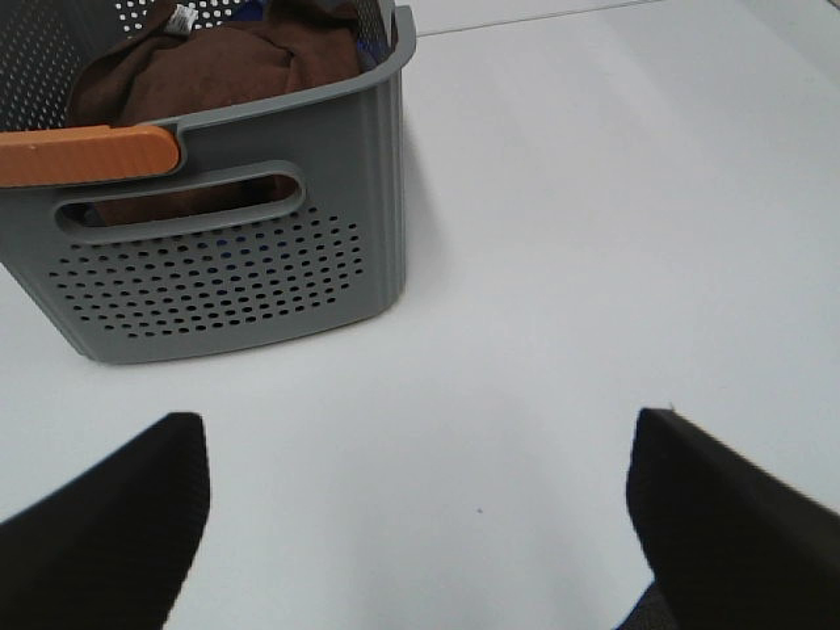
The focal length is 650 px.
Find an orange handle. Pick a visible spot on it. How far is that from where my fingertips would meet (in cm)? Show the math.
Where the fingertips would meet: at (416, 456), depth ~ 12.1 cm
Orange handle: at (84, 154), depth ~ 28.0 cm
Forward = object depth - fingertip depth = 28.0 - 12.1 = 15.9 cm
Right of the fingertips ~ -14.3 cm
Down from the fingertips ~ -8.8 cm
Straight-line distance = sqrt(forward**2 + right**2 + down**2) = sqrt(15.9**2 + (-14.3)**2 + (-8.8)**2) = 23.1 cm
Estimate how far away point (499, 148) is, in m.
0.579
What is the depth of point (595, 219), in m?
0.516
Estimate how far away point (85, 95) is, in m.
0.426
